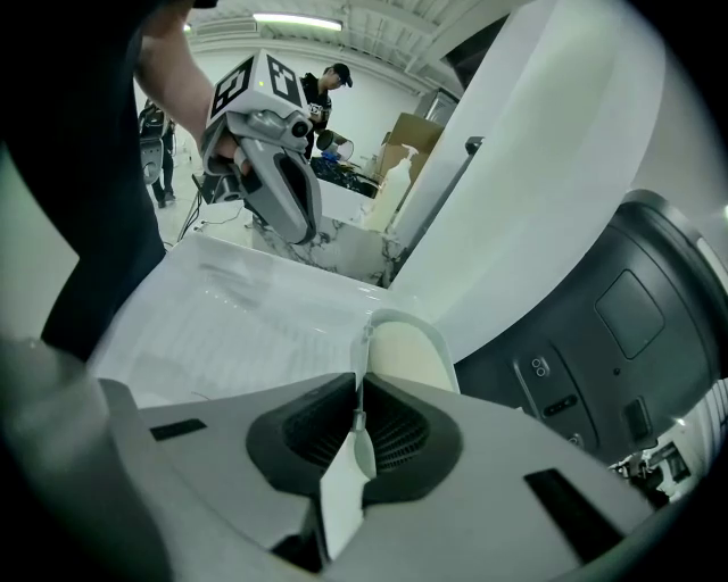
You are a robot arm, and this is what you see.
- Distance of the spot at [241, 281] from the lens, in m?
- 0.243 meters
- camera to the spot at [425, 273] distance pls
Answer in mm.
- 370 millimeters
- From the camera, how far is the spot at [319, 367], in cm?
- 24.0 centimeters
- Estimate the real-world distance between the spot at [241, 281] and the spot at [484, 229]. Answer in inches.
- 15.9 inches
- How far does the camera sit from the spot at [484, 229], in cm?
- 24.2 centimeters
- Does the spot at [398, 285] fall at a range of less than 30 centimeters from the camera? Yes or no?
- No
